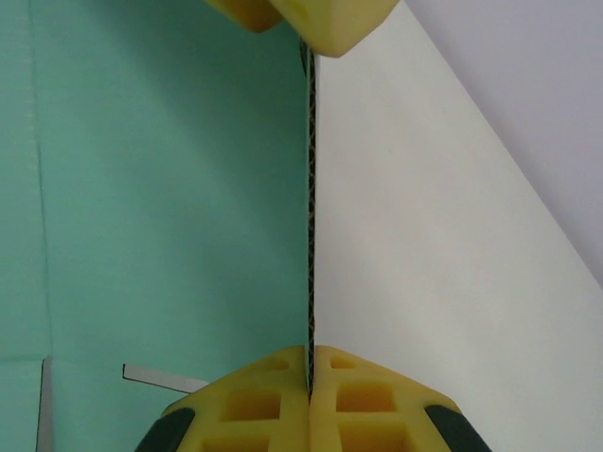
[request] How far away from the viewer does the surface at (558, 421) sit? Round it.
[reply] 0.32 m
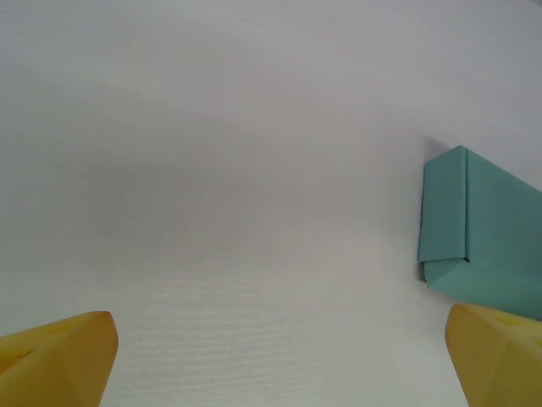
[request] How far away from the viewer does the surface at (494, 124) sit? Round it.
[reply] 0.40 m
